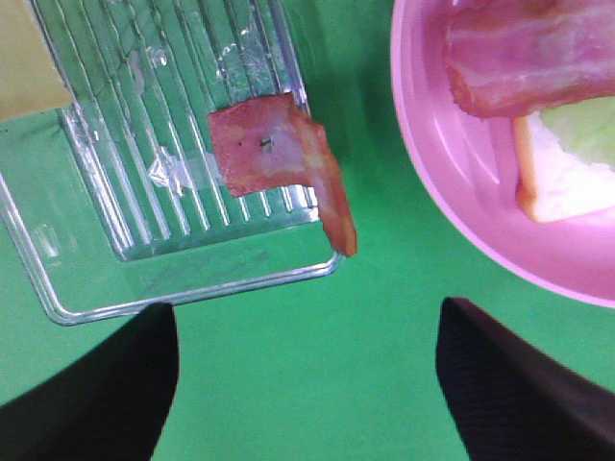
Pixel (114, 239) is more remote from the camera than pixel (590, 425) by 18 centimetres.
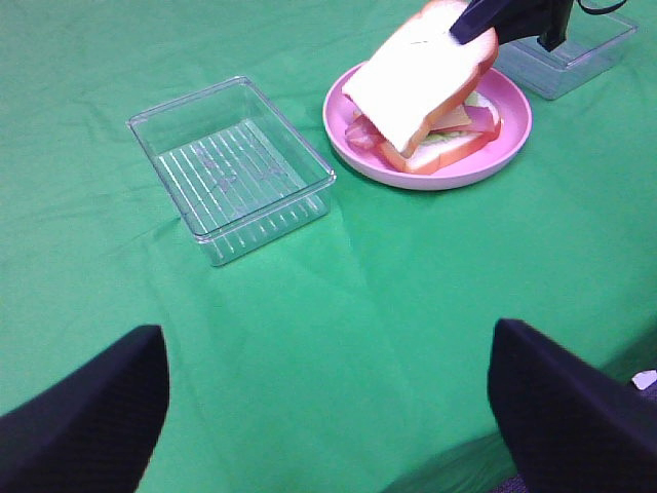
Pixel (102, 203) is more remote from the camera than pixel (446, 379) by 13 centimetres.
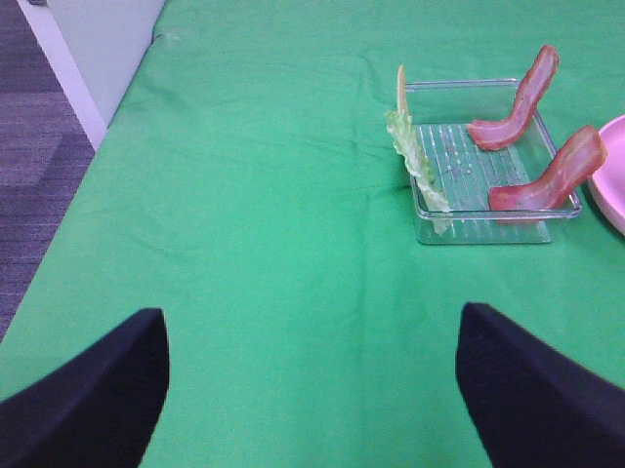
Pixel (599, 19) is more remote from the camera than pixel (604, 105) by 13 centimetres.
